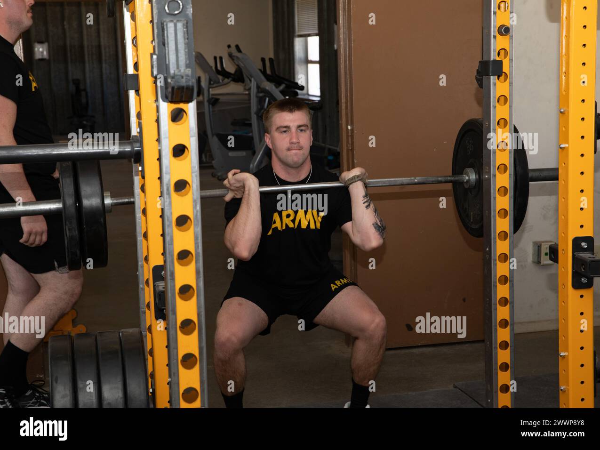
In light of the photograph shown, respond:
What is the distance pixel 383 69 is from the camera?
2.99m

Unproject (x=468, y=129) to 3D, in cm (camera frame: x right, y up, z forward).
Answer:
(57, 32, 229)

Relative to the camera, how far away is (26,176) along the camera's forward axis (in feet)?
7.29

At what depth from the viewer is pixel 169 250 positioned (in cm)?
139

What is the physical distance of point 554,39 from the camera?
10.1ft

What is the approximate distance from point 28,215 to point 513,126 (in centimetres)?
142

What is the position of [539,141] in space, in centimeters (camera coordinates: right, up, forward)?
(112, 39, 315)

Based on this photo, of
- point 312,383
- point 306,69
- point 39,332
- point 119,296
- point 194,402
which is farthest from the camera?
point 306,69

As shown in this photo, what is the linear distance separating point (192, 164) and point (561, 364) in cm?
118

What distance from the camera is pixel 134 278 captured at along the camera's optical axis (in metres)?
4.49

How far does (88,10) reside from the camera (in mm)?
12325

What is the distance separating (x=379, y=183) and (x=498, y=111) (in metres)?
0.47

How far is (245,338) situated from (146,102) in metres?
0.88

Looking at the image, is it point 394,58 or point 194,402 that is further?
point 394,58

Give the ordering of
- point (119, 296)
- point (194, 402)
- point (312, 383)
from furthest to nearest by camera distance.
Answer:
point (119, 296)
point (312, 383)
point (194, 402)

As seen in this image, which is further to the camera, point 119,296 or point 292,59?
point 292,59

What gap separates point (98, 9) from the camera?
12230mm

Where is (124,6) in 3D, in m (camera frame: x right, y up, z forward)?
(-0.55, 0.69, 2.12)

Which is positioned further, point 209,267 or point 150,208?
point 209,267

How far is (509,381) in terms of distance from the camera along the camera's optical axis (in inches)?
83.0

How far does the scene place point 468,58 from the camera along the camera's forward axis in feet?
9.96

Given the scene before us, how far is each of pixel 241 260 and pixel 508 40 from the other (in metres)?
1.10

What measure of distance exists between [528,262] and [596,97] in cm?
83
